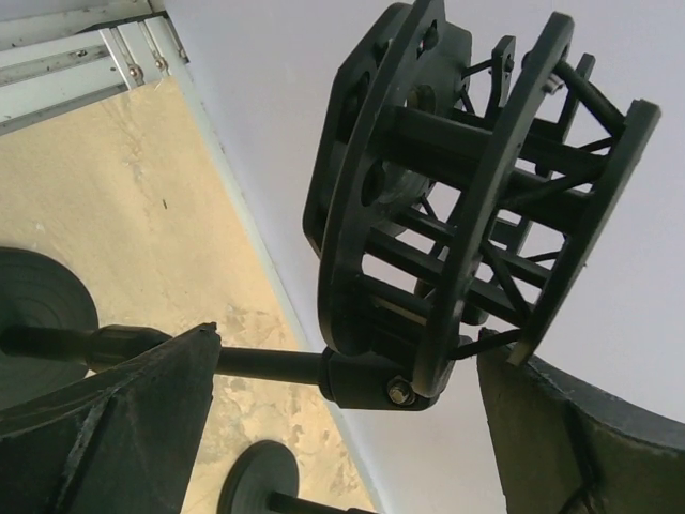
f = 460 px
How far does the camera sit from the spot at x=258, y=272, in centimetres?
49.0
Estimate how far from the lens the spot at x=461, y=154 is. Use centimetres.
8.1
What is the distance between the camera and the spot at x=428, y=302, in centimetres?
9.5
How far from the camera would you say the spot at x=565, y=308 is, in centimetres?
41.3
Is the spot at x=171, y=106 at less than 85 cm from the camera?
yes
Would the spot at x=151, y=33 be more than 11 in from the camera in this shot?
yes
